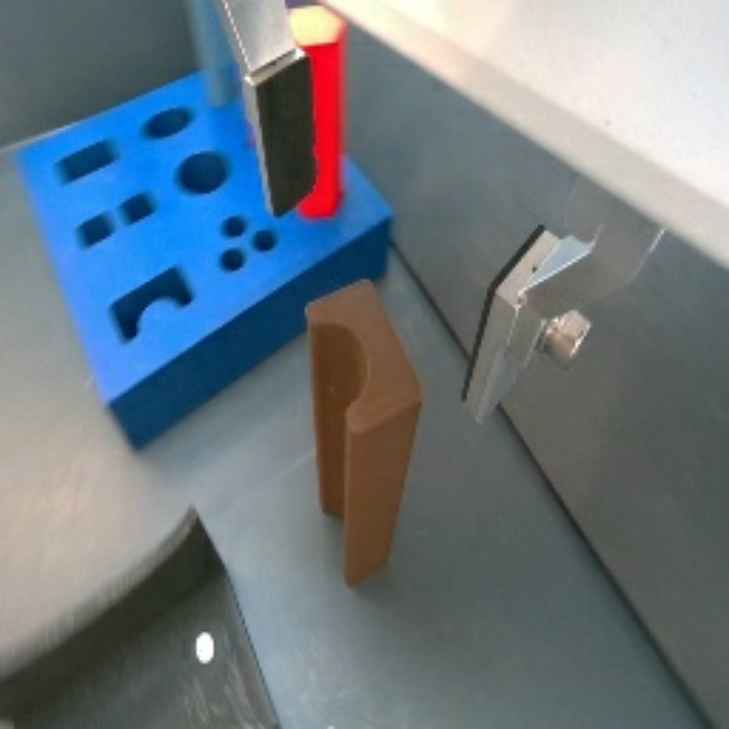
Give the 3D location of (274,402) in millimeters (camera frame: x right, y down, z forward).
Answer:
(-60, 22, 330)

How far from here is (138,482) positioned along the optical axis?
0.30 metres

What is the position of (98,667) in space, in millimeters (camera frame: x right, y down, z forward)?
(-144, 127, 245)

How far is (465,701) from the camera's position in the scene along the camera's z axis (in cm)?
25.0

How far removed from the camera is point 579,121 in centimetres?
7.1

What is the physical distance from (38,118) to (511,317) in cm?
53.7

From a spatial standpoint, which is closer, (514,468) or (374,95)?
(514,468)

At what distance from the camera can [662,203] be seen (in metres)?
0.07

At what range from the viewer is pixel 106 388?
0.27 meters

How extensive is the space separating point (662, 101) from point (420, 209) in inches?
12.78

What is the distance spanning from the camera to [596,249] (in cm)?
8.7

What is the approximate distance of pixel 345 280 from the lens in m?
0.36

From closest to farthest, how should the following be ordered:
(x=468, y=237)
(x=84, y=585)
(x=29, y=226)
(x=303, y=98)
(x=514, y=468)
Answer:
(x=303, y=98) → (x=84, y=585) → (x=514, y=468) → (x=468, y=237) → (x=29, y=226)

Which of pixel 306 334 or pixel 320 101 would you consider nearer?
pixel 320 101

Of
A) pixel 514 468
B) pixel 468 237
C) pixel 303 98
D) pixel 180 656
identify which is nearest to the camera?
pixel 303 98

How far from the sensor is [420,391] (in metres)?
0.16

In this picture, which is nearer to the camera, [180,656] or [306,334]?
[180,656]

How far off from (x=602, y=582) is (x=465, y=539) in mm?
87

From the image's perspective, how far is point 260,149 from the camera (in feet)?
0.44

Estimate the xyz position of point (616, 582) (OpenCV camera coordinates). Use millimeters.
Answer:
(161, 101, 272)

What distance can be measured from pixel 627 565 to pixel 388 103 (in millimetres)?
336

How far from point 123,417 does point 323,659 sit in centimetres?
16.8

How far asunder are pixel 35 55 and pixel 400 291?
1.313 feet
